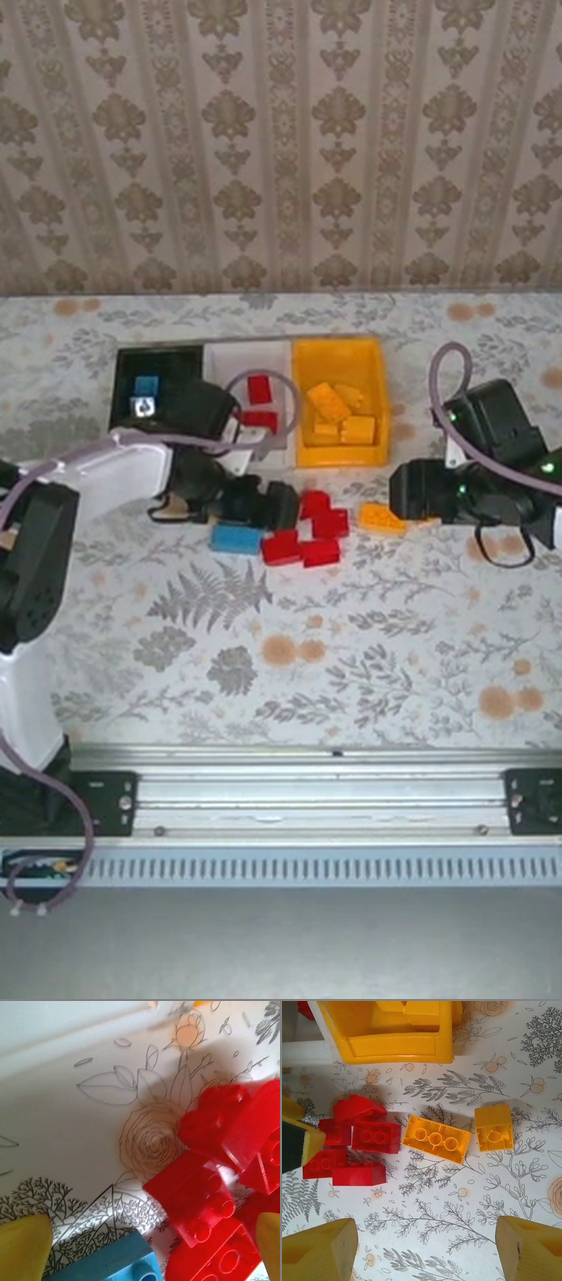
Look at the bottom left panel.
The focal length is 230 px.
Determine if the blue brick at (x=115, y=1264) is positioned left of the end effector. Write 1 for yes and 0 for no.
1

